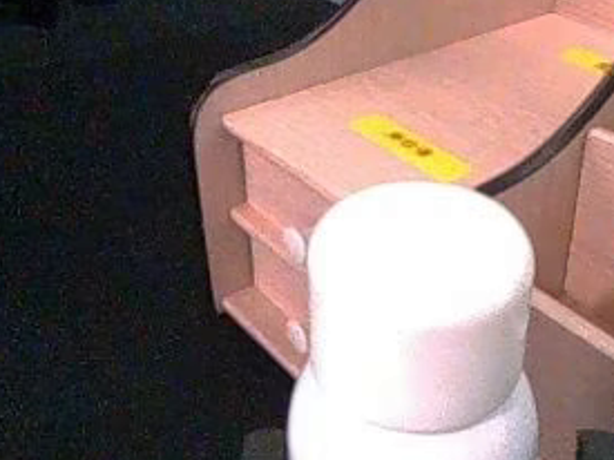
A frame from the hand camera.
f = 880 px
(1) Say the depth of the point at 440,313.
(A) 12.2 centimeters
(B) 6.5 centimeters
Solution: (A) 12.2 centimeters
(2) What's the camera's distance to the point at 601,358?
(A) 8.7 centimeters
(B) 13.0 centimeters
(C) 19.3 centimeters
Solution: (C) 19.3 centimeters
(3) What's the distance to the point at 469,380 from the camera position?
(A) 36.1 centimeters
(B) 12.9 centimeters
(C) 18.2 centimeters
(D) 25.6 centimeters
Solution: (B) 12.9 centimeters
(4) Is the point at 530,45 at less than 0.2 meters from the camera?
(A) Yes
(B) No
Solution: (B) No
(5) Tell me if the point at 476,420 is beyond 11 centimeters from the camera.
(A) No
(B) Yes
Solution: (B) Yes
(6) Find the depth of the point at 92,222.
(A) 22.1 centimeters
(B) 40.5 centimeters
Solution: (B) 40.5 centimeters
